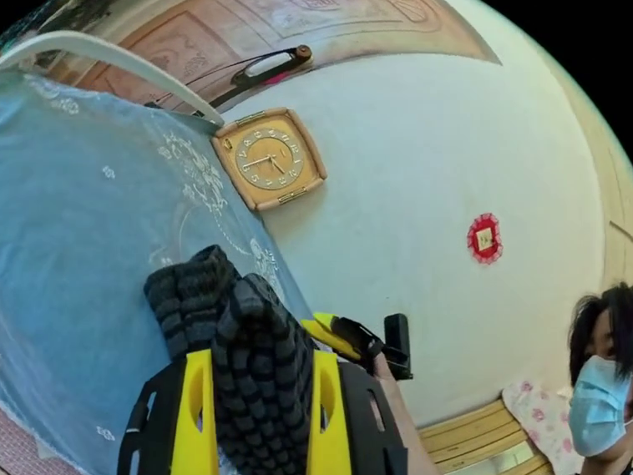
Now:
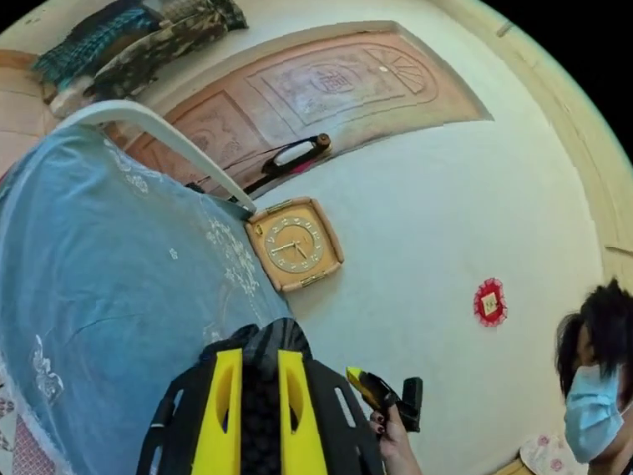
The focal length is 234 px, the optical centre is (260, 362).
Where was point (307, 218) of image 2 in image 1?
[284, 130]
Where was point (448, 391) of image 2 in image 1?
[435, 324]
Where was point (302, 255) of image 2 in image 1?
[279, 169]
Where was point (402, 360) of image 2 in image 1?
[388, 286]
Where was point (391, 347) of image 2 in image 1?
[378, 273]
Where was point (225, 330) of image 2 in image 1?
[181, 253]
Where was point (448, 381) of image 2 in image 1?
[436, 313]
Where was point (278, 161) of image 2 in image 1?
[250, 72]
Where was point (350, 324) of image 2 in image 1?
[333, 246]
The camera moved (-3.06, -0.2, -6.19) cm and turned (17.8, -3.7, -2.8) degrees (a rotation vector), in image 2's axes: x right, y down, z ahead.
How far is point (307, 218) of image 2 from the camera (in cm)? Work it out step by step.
Match in image 1: (284, 130)
Lens distortion: too large to triangulate
Depth ~ 88.3 cm
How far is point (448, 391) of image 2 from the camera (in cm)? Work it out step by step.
Match in image 1: (435, 324)
Lens distortion: too large to triangulate
Depth ~ 102.9 cm
